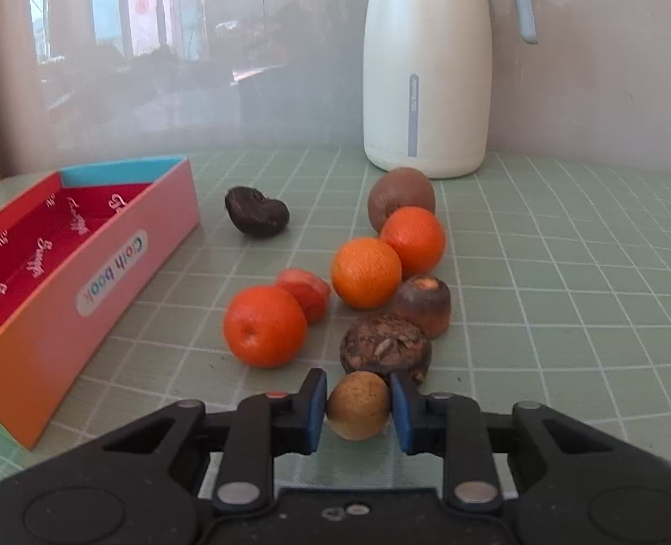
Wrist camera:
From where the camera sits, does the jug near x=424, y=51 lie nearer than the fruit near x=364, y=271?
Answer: no
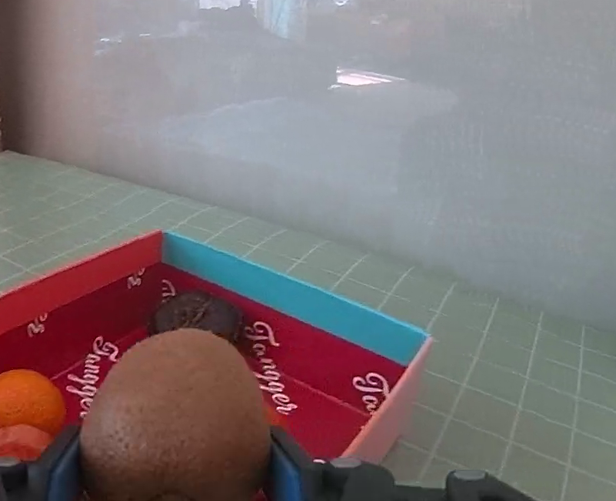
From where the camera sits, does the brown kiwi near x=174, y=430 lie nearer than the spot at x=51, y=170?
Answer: yes
